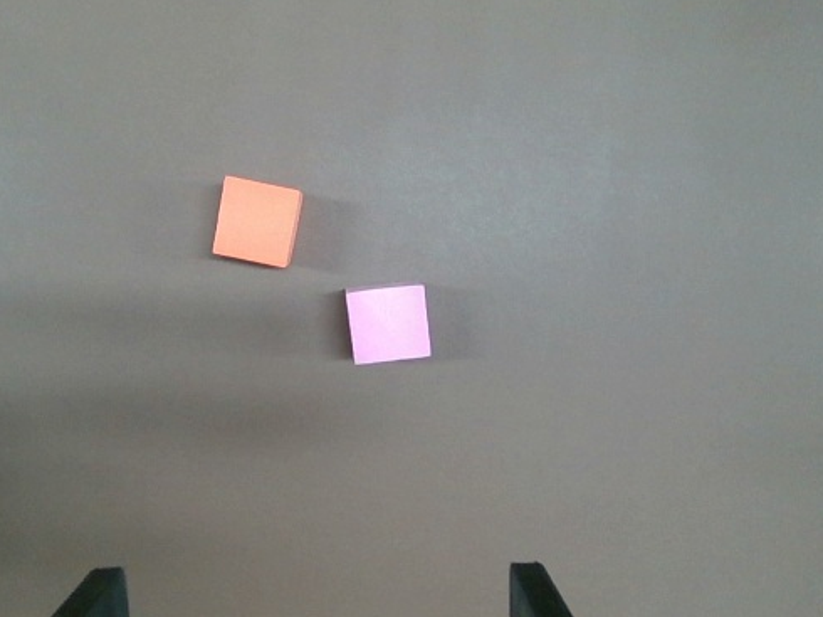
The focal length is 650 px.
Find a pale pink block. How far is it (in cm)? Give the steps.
Location: (387, 316)
Edges: (350, 327), (427, 319)
Span in pixels = sqrt((427 - 350)^2 + (327 - 319)^2) = 77 px
Actual span: about 6.2 cm
Distance from the camera = focal length * actual span / span in pixels = 650 * 6.2 / 77 = 52.3 cm
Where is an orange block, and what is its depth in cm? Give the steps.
Location: (261, 212)
Edges: (249, 261), (264, 183)
Span in pixels = sqrt((264 - 249)^2 + (261 - 183)^2) = 79 px
Actual span: about 6.1 cm
Distance from the camera = focal length * actual span / span in pixels = 650 * 6.1 / 79 = 50.2 cm
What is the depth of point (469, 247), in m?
0.575
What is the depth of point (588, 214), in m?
0.573
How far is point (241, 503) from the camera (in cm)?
60.4
